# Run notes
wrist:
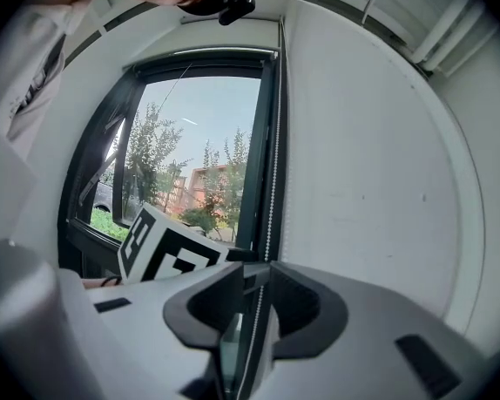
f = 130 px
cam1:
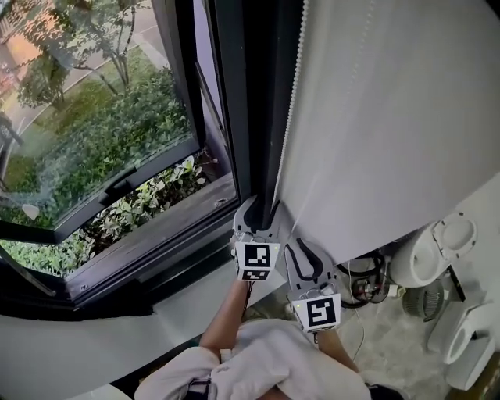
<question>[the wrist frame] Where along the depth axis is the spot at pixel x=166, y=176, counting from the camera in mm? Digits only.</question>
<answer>490</answer>
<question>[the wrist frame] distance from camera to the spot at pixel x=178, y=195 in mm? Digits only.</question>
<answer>491</answer>
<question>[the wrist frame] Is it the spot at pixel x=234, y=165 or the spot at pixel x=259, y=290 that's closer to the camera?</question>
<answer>spot at pixel x=259, y=290</answer>
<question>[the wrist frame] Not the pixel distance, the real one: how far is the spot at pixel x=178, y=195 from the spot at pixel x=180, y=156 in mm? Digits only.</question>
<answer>156</answer>
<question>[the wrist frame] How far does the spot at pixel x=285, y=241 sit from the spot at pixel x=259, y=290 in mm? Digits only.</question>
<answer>101</answer>
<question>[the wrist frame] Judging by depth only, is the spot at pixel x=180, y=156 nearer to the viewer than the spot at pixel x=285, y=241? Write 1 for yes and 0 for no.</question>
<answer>0</answer>
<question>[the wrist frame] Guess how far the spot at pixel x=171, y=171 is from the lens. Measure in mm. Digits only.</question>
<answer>490</answer>
